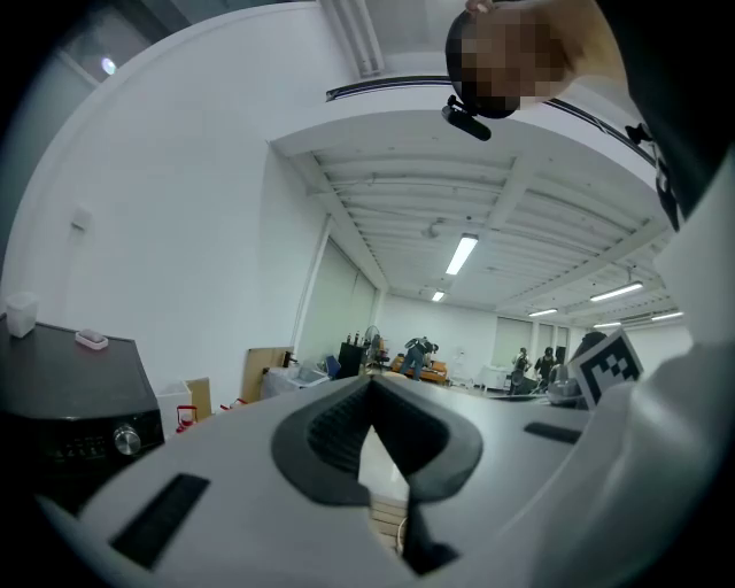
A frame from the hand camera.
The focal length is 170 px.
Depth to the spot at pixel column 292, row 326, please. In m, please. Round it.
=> 1.8 m
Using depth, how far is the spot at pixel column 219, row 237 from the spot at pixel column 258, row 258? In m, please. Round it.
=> 0.4 m
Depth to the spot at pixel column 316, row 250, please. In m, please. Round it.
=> 2.0 m
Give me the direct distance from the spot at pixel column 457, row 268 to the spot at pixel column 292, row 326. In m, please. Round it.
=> 2.4 m
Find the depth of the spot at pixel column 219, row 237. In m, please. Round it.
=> 0.9 m
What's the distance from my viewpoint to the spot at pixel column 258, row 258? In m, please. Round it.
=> 1.3 m
